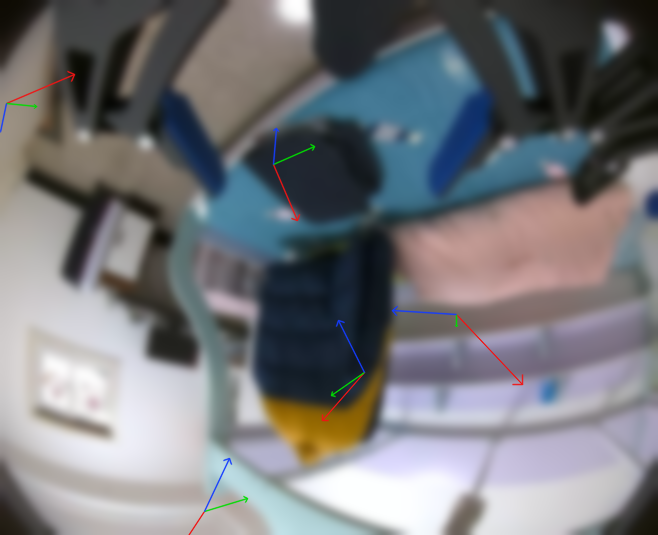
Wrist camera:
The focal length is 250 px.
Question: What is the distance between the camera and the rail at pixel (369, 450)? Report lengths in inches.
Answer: about 37.9 in

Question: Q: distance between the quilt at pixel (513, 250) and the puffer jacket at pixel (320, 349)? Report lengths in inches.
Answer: about 29.3 in

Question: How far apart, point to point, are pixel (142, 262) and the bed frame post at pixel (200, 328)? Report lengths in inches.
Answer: about 44.1 in

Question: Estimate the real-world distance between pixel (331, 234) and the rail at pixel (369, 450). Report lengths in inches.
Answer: about 41.1 in

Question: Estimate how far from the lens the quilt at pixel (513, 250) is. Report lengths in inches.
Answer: about 26.7 in

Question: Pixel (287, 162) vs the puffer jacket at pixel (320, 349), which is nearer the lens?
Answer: pixel (287, 162)

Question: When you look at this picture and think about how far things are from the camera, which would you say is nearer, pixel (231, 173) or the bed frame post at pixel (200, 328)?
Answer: pixel (231, 173)

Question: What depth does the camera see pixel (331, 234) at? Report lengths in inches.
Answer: about 43.1 in

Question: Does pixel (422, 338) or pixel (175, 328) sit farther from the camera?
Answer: pixel (175, 328)

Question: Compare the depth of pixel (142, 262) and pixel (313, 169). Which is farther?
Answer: pixel (142, 262)

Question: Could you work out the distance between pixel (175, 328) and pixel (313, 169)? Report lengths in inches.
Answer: about 88.2 in

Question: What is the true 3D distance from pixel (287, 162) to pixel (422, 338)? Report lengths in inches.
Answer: about 42.4 in

